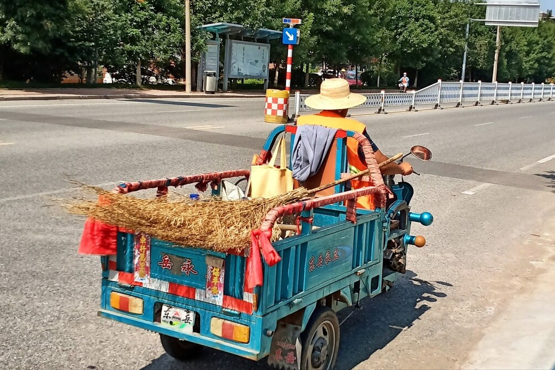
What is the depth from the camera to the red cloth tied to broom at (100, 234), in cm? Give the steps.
Edge pixels: (80, 238), (117, 238)
Actual size parallel to the image plane ≈ 19.6 cm
Size in the image = 117 − 80 = 37 px
Focal length ≈ 660 px
Depth = focal length × actual size ÷ size in the image = 660 × 19.6 ÷ 37 = 349.6 cm
